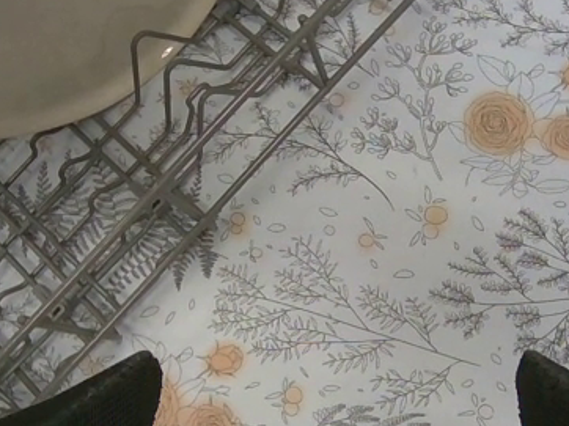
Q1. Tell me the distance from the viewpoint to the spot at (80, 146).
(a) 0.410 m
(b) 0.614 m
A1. a

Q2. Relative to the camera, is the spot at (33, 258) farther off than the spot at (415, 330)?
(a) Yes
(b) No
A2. a

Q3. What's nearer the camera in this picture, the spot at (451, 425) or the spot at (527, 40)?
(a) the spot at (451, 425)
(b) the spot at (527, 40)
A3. a

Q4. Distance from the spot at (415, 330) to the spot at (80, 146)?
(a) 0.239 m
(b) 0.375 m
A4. a

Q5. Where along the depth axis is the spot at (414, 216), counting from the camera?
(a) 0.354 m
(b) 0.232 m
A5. a

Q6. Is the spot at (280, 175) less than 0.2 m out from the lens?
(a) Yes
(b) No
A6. b

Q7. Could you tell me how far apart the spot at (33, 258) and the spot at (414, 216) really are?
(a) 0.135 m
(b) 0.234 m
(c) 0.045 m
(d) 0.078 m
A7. b

